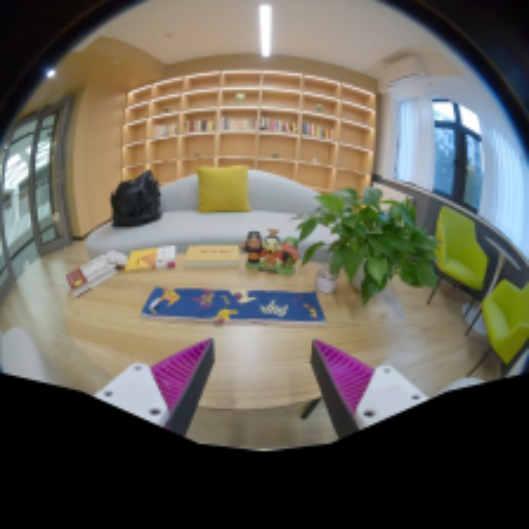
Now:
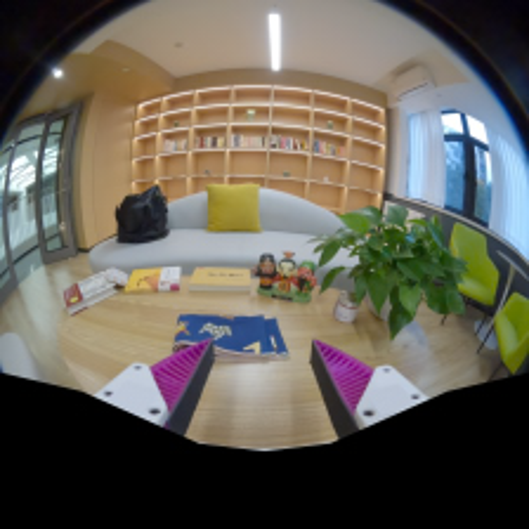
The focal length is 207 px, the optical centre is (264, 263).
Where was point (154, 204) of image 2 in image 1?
[147, 189]
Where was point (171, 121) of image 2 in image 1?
[161, 107]
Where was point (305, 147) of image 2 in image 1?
[294, 129]
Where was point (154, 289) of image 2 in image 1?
[152, 267]
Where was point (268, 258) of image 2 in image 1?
[254, 235]
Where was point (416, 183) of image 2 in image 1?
[405, 166]
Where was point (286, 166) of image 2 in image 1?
[275, 148]
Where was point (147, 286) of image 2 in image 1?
[146, 265]
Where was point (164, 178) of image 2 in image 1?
[154, 162]
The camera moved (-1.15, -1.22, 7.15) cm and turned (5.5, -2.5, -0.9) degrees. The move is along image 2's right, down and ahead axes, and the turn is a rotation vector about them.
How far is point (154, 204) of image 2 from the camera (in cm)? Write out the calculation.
Match in image 1: (147, 189)
Lens distortion: too large to triangulate
Depth ≈ 115.1 cm
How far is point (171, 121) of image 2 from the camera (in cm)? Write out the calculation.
Match in image 1: (161, 107)
Lens distortion: too large to triangulate
Depth ≈ 232.6 cm
